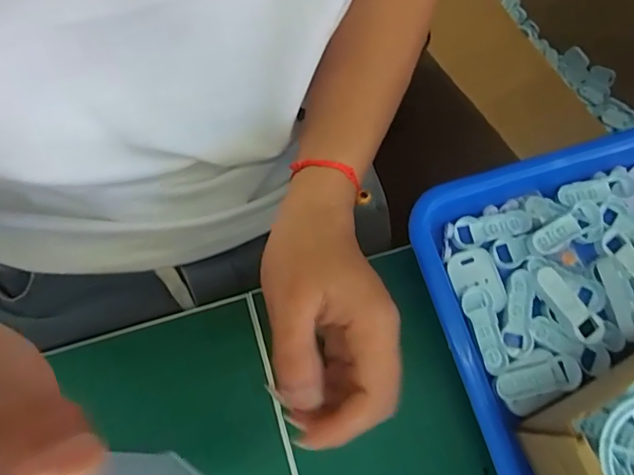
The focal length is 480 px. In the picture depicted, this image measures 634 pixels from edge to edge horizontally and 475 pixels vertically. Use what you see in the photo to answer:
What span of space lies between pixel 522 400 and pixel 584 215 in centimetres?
12.0

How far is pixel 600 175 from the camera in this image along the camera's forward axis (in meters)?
0.30

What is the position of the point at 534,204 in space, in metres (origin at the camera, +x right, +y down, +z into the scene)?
(0.137, -0.020, 0.293)

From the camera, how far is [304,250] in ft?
0.76

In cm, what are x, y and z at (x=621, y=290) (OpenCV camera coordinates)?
(18.0, 3.1, 27.2)

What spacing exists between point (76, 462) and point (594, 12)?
83.8 cm

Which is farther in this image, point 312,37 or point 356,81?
point 356,81

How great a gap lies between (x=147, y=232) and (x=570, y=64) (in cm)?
73.3

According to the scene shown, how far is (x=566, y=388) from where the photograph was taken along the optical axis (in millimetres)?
270

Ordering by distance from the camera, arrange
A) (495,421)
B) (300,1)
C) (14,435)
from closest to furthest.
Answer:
(14,435), (300,1), (495,421)

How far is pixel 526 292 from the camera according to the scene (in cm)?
28.6

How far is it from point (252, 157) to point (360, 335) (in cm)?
14.2

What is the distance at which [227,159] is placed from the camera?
29.9 cm

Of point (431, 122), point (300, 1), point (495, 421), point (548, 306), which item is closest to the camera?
point (300, 1)

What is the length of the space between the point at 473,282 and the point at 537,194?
2.77 inches

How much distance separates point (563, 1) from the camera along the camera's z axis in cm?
71.0

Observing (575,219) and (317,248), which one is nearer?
(317,248)

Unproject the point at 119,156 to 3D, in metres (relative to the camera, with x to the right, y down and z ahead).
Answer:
(-0.106, -0.044, 0.266)

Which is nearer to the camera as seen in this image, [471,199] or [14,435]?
[14,435]

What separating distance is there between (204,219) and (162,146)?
85mm

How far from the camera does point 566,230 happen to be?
28.5cm

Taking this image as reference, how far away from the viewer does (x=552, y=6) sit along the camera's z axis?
2.392ft

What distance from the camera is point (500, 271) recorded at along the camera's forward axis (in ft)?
0.95
